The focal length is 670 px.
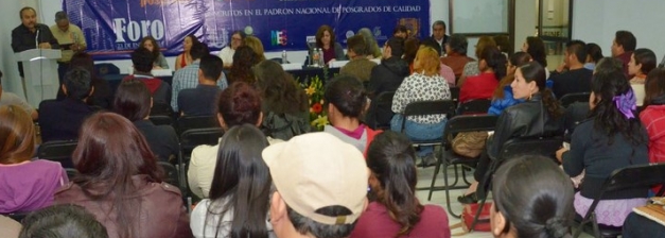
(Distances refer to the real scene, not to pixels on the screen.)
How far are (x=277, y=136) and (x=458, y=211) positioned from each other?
1.41 meters

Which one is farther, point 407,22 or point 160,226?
point 407,22

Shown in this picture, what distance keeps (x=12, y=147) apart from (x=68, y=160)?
3.66 feet

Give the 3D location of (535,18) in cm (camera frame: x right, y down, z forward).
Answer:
(286, -141, 930)

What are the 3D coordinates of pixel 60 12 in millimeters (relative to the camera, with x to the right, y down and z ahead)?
(-3335, -1315, 8514)

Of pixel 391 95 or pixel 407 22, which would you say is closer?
pixel 391 95

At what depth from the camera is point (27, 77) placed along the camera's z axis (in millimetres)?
7001

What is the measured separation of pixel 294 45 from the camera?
31.7 feet

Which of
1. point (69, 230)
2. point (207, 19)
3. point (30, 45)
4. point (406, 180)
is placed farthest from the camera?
point (207, 19)

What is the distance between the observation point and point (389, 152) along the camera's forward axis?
7.23 feet

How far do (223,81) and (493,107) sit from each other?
242cm

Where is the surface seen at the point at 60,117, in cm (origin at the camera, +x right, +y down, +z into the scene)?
(-155, -1, 395)

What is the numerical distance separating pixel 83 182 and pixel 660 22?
6.93 m

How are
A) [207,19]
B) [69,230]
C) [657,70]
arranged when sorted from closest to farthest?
1. [69,230]
2. [657,70]
3. [207,19]

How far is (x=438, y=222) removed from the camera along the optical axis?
7.05 feet

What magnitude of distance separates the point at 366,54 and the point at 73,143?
3.20m

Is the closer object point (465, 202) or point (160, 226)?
point (160, 226)

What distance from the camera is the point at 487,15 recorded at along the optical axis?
9.64 metres

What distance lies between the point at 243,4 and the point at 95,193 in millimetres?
7486

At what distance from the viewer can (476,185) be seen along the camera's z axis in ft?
13.5

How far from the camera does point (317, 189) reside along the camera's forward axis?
1217mm

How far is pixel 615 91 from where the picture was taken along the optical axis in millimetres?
2987

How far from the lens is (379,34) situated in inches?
386
